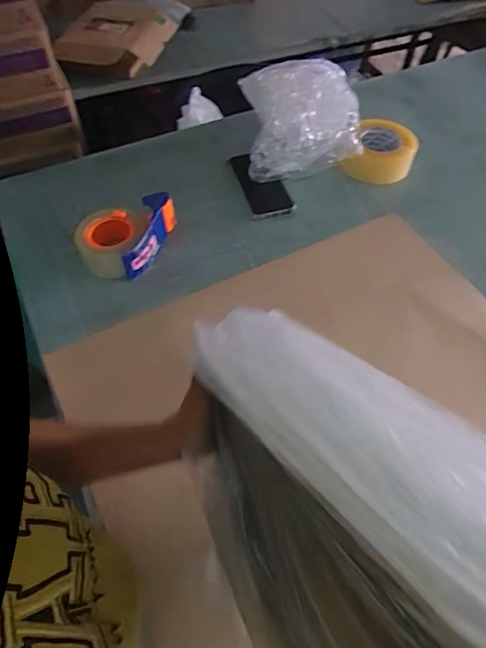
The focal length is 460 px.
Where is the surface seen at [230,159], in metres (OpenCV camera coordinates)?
(-0.025, -0.325, 0.919)

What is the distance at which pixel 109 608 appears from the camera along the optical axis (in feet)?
1.11

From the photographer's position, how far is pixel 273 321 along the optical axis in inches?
14.74

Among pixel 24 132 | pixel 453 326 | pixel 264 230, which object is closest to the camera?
pixel 453 326

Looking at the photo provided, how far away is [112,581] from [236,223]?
61.3cm

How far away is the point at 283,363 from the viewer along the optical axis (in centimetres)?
30.9

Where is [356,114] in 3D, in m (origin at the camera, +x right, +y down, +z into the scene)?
(0.210, -0.389, 0.861)

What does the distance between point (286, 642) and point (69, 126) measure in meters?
1.44

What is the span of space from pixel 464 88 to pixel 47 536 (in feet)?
4.02

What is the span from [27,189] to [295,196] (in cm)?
54.7

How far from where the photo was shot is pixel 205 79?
4.939 feet

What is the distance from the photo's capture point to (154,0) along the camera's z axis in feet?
6.10

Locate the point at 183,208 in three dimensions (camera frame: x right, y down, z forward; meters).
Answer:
(-0.111, -0.214, 0.864)

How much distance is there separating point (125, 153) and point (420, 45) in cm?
183.5

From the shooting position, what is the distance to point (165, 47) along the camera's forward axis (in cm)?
151.6

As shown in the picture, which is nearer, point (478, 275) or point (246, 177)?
point (478, 275)

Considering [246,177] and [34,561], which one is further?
[246,177]

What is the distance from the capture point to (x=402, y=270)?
2.336 feet

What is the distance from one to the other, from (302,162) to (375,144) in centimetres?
20.2

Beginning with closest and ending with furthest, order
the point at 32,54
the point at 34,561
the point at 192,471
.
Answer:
the point at 34,561 < the point at 192,471 < the point at 32,54

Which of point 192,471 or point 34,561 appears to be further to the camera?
point 192,471

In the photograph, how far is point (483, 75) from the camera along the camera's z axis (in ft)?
3.67

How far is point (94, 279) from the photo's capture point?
0.77 metres
